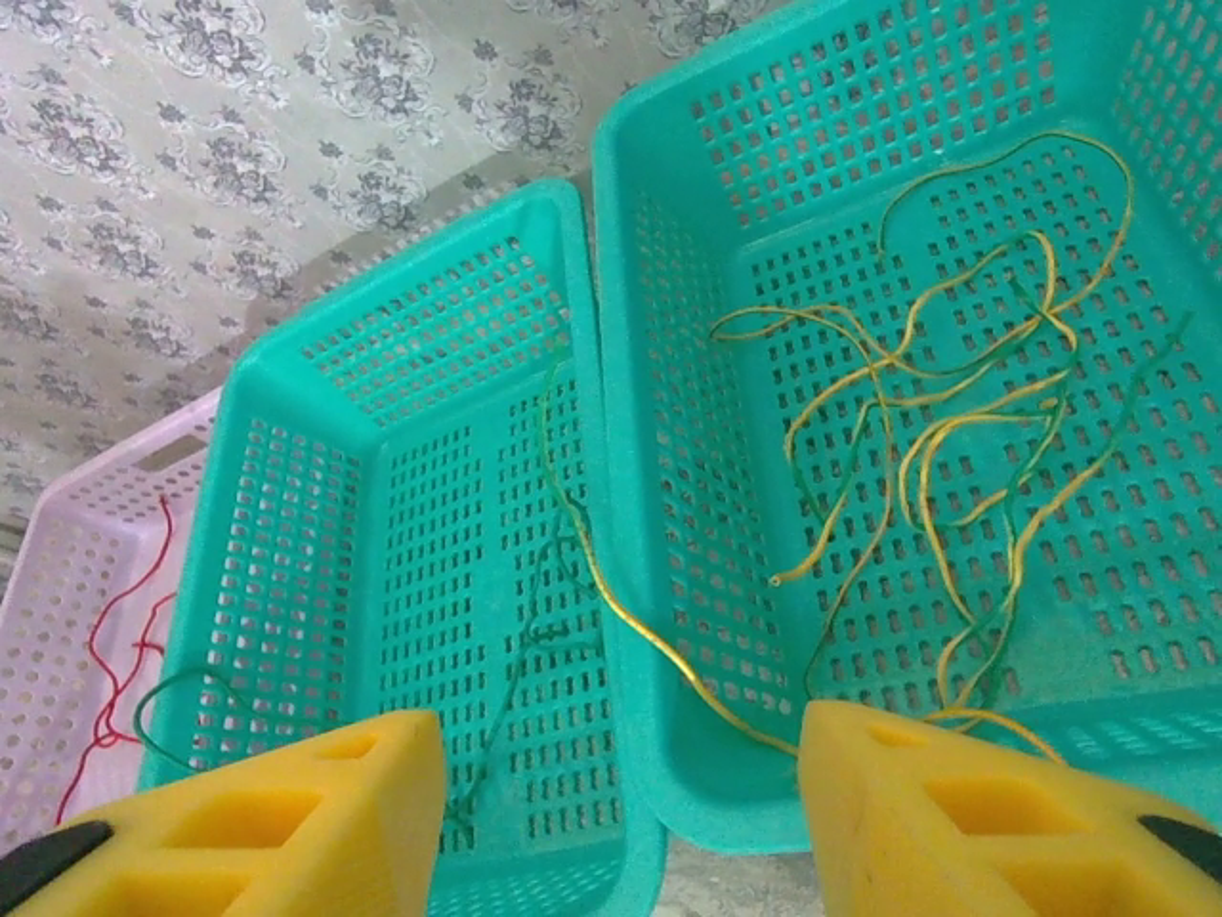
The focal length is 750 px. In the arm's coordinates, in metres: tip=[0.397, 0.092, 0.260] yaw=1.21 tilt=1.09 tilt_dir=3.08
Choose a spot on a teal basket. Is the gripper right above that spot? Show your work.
Teal basket: pixel (749, 170)
Spot straight below the gripper: (941, 858)
Offset right in the picture ≈ -0.012 m
Offset up in the picture ≈ 0.328 m
Picture right, in the arm's axes = (cos(yaw), sin(yaw)) = (cos(1.21), sin(1.21)) = (0.353, 0.936)
Picture up, in the arm's axes = (-sin(yaw), cos(yaw)) = (-0.936, 0.353)
Move = offset right × picture right + offset up × picture up = -0.012 × (0.353, 0.936) + 0.328 × (-0.936, 0.353) = (-0.311, 0.105) m
Goal = tip + move = (0.397, 0.092) + (-0.311, 0.105) = (0.086, 0.197) m
Length of the move = √((-0.311)² + 0.105²) = 0.328 m
Lined up (within 0.02 m)? 0.328 ≥ 0.02, so no
